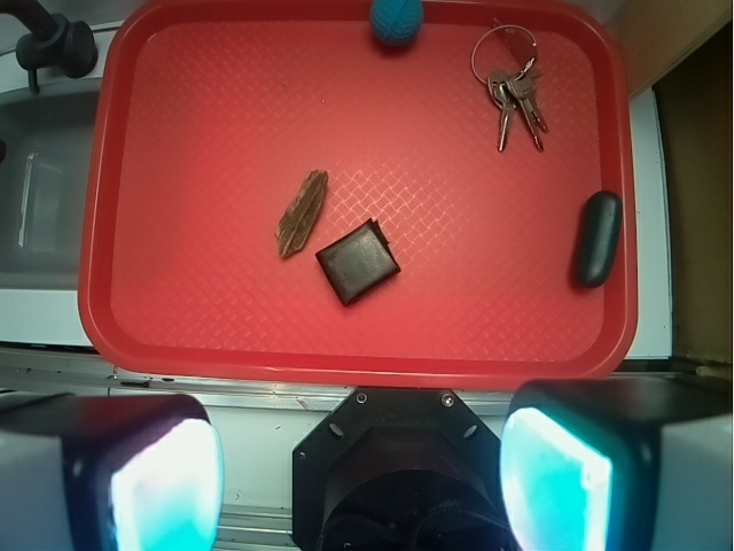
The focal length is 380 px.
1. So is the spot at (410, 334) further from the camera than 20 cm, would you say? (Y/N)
Y
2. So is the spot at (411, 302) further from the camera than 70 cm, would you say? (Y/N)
N
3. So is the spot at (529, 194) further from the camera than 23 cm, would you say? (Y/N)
Y
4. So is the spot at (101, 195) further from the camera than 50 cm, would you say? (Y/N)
N
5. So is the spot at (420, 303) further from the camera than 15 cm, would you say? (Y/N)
Y
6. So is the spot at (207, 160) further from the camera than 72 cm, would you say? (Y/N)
N
